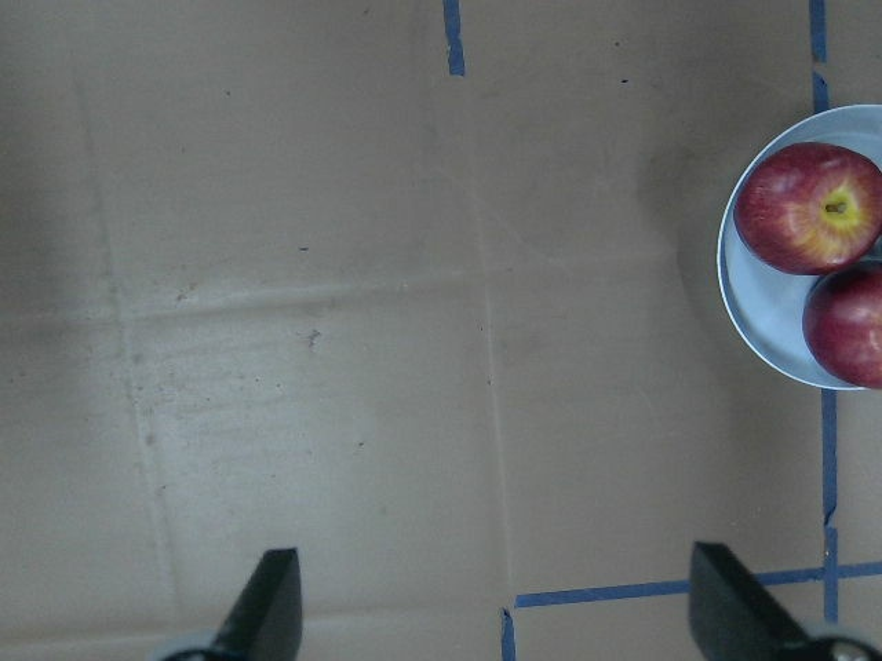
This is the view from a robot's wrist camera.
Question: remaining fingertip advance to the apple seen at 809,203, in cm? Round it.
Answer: 21

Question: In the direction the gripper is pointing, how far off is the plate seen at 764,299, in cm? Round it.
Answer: 28

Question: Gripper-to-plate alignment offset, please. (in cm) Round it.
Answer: right by 20 / up by 5

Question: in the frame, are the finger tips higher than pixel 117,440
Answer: no

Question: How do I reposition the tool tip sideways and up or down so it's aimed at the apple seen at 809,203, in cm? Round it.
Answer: right by 19 / up by 11

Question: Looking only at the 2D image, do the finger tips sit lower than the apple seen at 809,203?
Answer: yes

